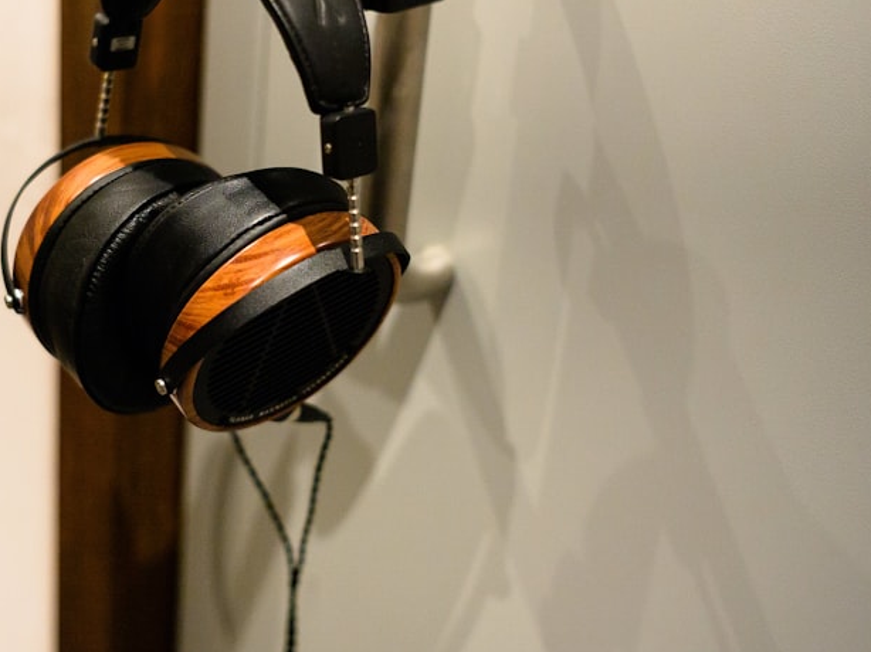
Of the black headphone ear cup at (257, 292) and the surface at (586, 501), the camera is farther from the surface at (586, 501).
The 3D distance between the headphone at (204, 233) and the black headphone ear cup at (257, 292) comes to 3.5 cm.
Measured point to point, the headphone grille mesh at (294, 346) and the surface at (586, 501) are 18.1 cm apart.
